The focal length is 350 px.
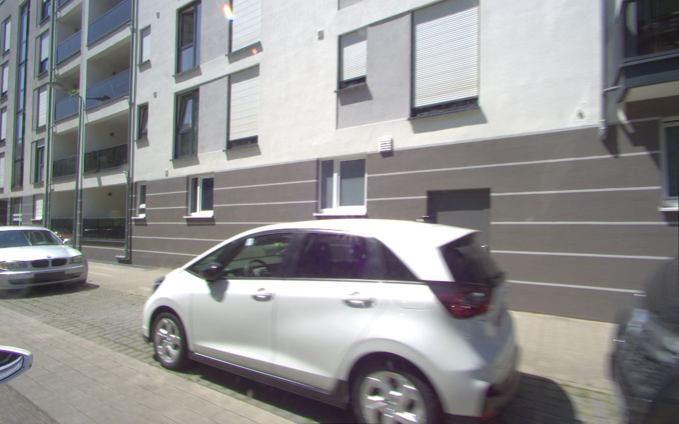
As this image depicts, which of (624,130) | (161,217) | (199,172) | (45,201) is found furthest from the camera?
(45,201)

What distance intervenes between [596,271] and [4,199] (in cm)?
3245

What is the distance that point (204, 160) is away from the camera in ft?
36.3

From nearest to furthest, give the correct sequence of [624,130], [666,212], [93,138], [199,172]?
[666,212] → [624,130] → [199,172] → [93,138]

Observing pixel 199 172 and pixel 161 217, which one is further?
pixel 161 217

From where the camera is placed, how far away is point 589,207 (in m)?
5.60

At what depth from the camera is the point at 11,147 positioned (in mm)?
21434

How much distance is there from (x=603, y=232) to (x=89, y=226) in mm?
18733

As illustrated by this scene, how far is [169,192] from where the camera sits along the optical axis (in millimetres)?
12014

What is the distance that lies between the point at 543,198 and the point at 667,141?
1.81 meters

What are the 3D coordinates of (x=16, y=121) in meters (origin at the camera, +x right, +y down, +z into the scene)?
(-19.84, -5.74, 21.27)

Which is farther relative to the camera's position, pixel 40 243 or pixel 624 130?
pixel 40 243

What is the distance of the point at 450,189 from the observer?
268 inches

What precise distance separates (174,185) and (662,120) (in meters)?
12.4

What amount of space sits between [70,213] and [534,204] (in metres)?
21.4

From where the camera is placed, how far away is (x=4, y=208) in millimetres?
23591

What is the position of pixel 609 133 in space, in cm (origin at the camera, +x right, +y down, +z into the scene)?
(423, -128, 544)

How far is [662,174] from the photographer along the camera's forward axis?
5149mm

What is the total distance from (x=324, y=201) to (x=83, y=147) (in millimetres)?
13735

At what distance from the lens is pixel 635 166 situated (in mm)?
5306

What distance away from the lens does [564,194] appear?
227 inches

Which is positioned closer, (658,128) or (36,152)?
(658,128)

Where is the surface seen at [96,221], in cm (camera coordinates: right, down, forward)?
(-1127, 12, 1604)
